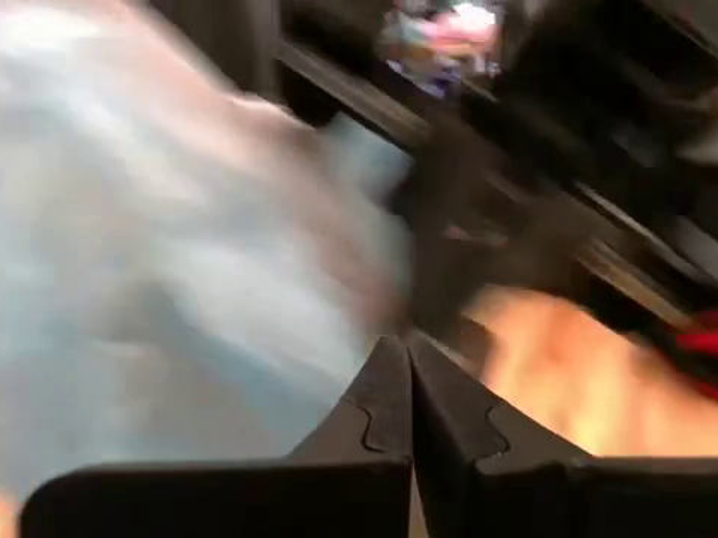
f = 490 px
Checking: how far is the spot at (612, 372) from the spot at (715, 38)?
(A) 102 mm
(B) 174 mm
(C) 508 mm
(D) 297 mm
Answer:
C
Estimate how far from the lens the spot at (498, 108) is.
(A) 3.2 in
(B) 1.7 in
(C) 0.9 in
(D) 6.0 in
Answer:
D
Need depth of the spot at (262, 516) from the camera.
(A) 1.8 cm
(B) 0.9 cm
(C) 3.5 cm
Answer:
C
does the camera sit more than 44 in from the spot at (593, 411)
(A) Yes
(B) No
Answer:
B
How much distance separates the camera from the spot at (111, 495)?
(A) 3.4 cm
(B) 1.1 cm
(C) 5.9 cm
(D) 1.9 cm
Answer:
A
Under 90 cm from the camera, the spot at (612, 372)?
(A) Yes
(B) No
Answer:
A
